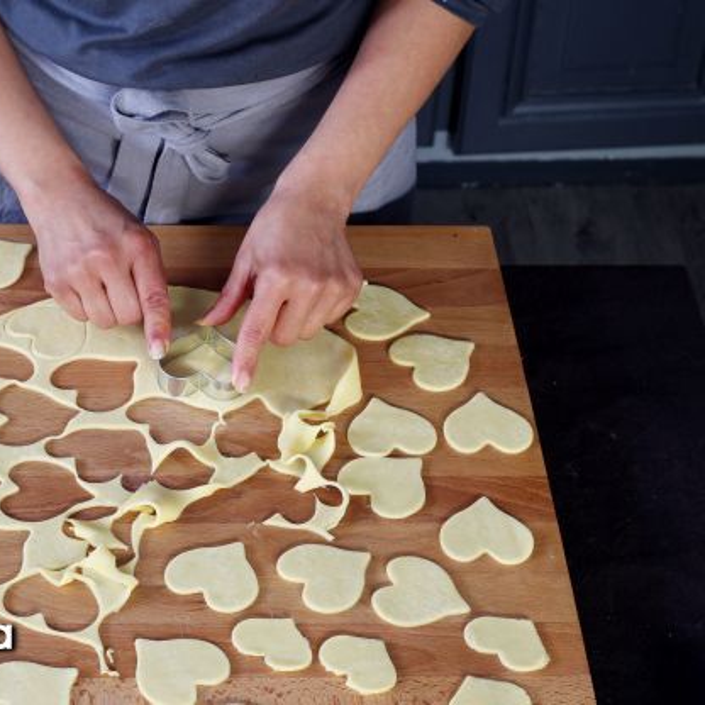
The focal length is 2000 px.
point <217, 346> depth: 1.5 m.
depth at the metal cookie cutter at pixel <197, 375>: 1.5 m.
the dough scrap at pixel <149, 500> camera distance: 1.4 m.
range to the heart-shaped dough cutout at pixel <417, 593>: 1.4 m.
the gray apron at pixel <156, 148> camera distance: 1.6 m.
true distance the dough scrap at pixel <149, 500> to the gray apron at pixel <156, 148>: 0.3 m.
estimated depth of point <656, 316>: 1.7 m.
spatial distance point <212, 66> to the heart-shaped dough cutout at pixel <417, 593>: 0.4 m.
